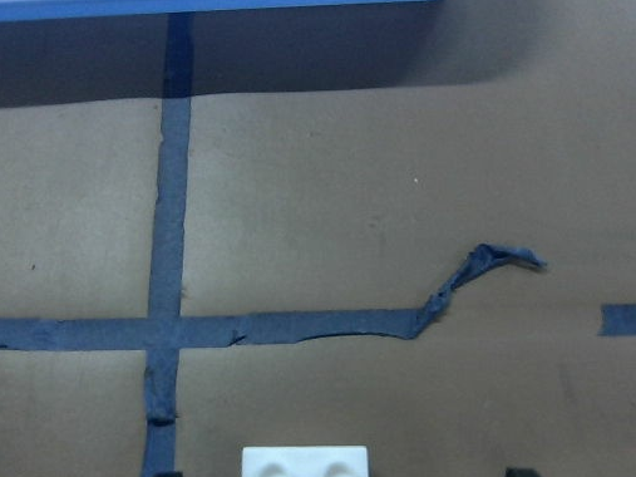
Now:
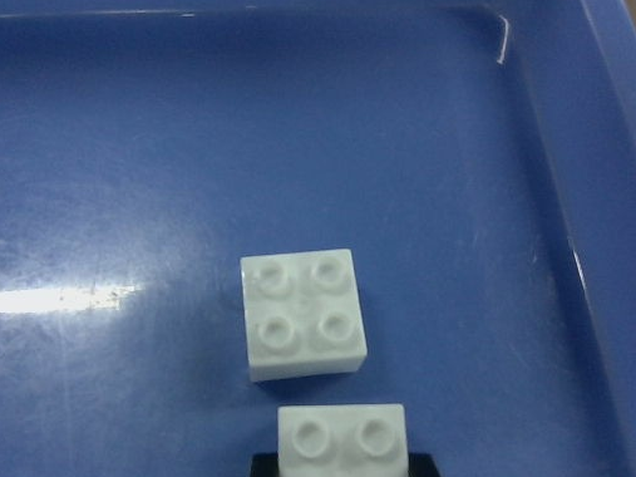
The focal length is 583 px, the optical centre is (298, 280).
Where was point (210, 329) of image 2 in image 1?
out of view
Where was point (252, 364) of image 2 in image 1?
out of view
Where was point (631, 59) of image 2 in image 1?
out of view
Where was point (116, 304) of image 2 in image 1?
out of view
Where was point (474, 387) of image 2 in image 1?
out of view
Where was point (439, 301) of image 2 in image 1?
out of view
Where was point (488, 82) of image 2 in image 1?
out of view
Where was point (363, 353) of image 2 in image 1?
out of view
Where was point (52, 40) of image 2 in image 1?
out of view
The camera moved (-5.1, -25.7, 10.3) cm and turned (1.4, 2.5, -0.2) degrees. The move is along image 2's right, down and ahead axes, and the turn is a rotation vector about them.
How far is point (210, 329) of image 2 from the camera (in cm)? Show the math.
Same point in image 1: out of view, so can't triangulate
Depth ~ 17.9 cm
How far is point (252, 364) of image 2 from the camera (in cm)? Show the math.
Same point in image 1: out of view, so can't triangulate
Depth ~ 15.6 cm
